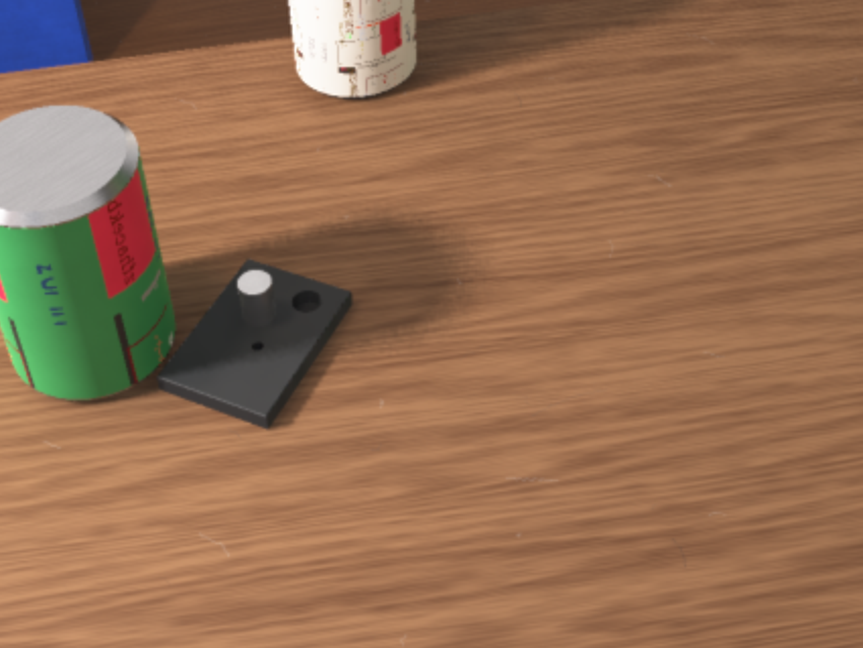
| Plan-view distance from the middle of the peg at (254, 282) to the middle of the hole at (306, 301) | 2.2 centimeters |
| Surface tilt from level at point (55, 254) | 90 degrees |
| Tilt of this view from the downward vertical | 43 degrees |
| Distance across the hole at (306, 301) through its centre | 1.4 centimeters |
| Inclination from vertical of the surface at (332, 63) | 0 degrees |
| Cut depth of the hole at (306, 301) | 0.8 centimeters |
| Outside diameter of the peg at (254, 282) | 1.5 centimeters |
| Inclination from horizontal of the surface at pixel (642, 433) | 0 degrees |
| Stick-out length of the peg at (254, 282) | 2.1 centimeters |
